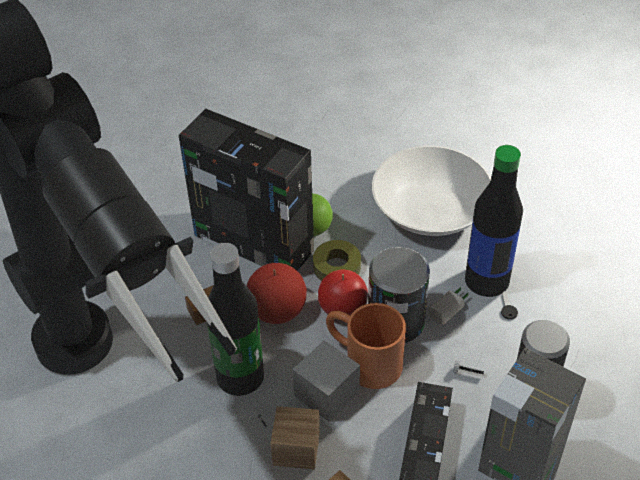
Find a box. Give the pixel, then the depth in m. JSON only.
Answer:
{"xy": [248, 190], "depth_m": 1.277}

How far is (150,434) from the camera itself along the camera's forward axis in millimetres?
1206

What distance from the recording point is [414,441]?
45.17 inches

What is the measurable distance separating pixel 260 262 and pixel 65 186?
0.500m

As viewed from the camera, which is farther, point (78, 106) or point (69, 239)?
point (69, 239)

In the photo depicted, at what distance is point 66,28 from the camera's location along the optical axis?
174.9cm

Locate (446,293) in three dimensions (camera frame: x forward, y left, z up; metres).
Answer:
(1.320, -0.165, -0.070)

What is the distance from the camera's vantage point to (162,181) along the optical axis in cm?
149.3

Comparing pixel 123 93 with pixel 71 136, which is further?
pixel 123 93

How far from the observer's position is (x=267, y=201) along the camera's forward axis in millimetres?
1271

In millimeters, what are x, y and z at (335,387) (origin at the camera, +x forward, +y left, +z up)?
(1178, -18, -172)

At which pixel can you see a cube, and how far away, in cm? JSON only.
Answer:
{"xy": [295, 437], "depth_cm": 114.3}

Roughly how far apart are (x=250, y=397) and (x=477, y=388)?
10.97 inches

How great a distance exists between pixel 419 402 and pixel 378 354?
73 mm

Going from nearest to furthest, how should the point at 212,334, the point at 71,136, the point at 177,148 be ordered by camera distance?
the point at 71,136 → the point at 212,334 → the point at 177,148

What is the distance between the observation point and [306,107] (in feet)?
5.247

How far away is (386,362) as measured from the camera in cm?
120.5

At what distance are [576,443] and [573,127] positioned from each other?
0.561m

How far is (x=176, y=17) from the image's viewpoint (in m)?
1.766
